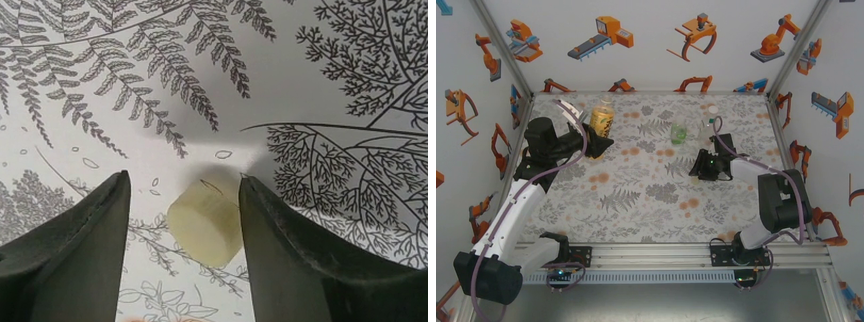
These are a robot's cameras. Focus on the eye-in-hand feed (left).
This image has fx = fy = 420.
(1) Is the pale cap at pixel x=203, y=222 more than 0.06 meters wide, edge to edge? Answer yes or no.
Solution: No
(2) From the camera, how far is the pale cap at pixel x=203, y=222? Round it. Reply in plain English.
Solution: The pale cap at pixel x=203, y=222 has a depth from the camera of 0.15 meters.
